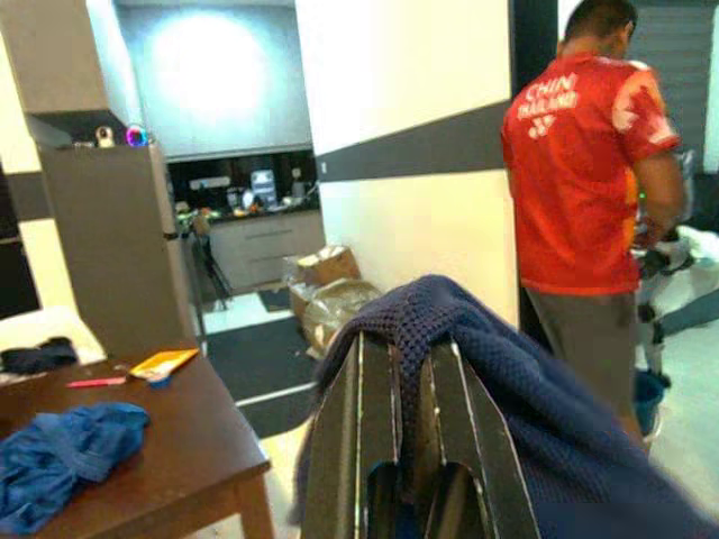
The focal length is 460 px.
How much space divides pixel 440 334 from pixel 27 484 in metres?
0.749

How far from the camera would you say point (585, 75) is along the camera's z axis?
0.992 meters

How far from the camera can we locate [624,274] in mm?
1088

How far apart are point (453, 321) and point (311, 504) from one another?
44 millimetres

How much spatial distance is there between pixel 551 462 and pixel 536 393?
0.57 inches

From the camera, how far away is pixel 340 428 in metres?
0.071

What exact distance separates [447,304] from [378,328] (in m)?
0.016

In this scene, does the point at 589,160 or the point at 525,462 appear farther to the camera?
the point at 589,160

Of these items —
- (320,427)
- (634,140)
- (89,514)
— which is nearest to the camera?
(320,427)

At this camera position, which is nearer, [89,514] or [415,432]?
[415,432]

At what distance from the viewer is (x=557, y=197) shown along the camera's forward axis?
1100 millimetres

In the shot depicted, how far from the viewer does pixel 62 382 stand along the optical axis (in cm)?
99.9

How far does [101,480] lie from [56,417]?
0.173 meters

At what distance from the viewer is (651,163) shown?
0.948 metres

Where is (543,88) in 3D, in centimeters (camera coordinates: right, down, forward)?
(42.9, -42.6, 108.0)

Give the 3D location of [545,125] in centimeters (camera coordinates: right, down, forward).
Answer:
(42.7, -33.3, 106.2)

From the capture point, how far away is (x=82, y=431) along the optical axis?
675 millimetres

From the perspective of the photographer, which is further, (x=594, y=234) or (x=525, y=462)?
(x=594, y=234)

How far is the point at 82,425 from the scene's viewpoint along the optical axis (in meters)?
0.691

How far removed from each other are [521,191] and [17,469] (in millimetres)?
1174

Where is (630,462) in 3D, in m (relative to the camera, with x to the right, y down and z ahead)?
(0.058, 0.042, 0.098)

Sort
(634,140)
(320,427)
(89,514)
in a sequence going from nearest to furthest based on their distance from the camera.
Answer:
(320,427), (89,514), (634,140)

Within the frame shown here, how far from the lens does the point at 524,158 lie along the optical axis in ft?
3.792
